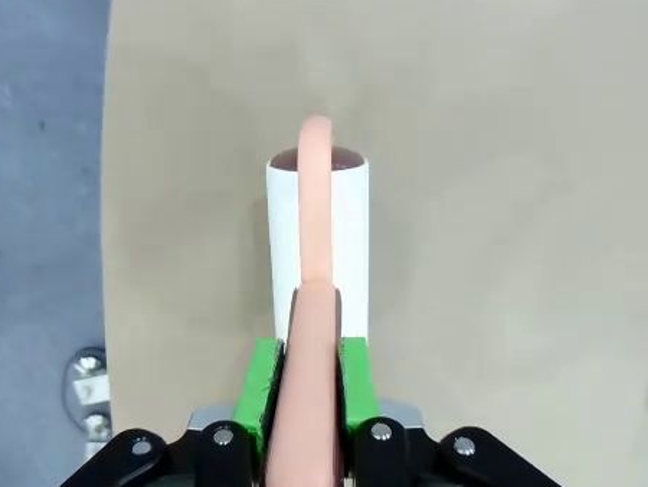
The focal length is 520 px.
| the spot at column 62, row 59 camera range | 36.8 inches |
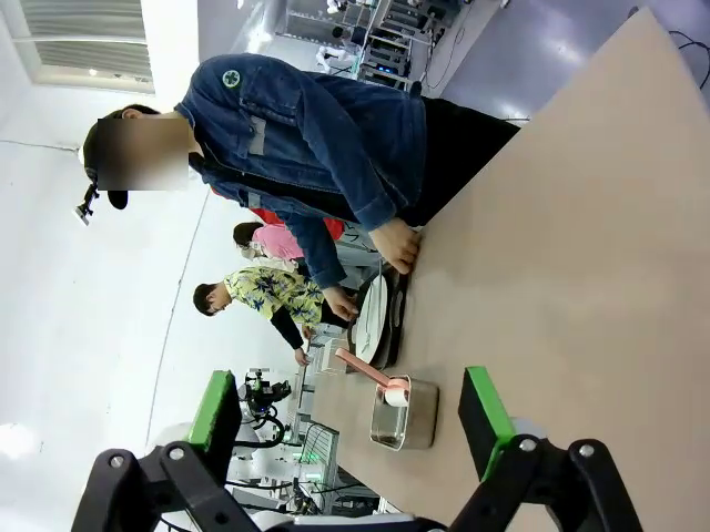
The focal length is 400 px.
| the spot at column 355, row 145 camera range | 31.5 inches |
